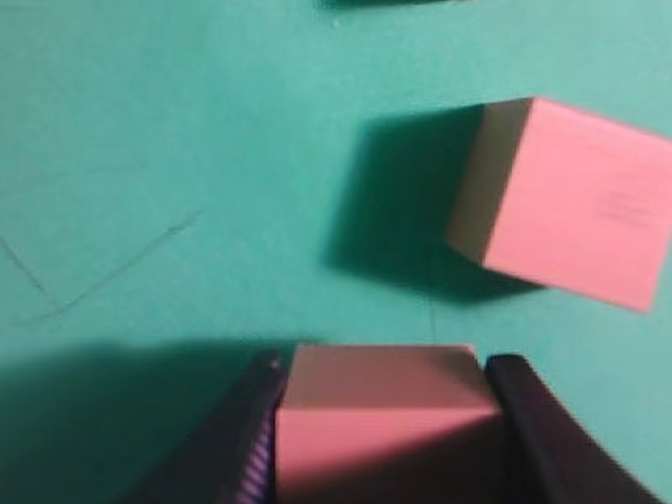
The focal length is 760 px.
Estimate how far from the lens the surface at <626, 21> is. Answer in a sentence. The surface at <626, 21> sits about 0.149 metres away.
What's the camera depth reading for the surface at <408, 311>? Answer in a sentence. Its depth is about 0.154 metres.
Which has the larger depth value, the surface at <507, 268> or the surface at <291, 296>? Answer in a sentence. The surface at <291, 296> is further.
